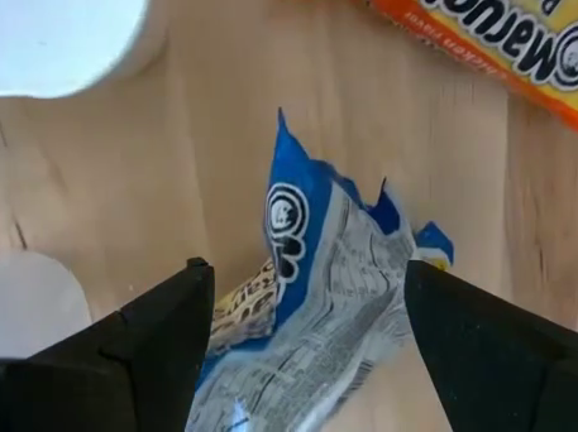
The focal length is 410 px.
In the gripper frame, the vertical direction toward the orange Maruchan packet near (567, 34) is up.
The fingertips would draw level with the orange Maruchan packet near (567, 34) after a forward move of 5.4 cm.
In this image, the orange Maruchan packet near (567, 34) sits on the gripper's right.
